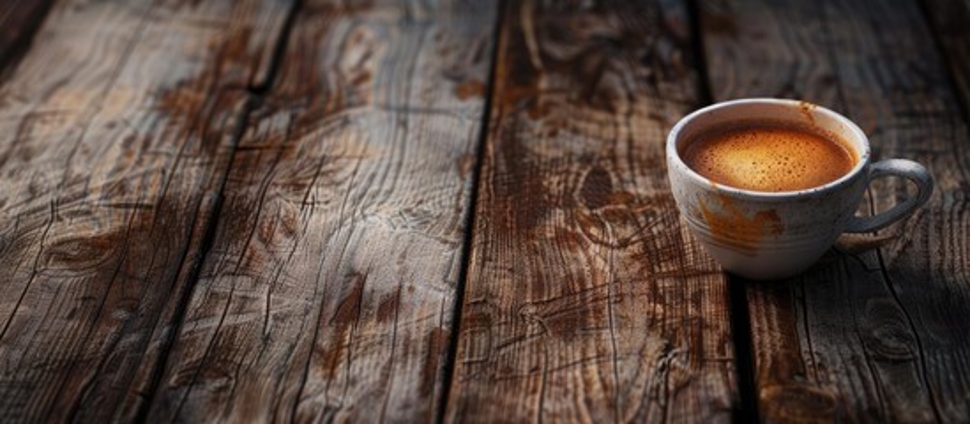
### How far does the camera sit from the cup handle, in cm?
About 82.2 cm

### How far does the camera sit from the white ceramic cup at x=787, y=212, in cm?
About 78.6 cm

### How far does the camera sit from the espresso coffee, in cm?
About 83.2 cm

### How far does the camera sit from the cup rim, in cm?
About 78.2 cm

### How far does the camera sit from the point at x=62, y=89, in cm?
About 102.3 cm

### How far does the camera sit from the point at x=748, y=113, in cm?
About 85.3 cm

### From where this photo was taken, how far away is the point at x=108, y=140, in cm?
About 96.9 cm

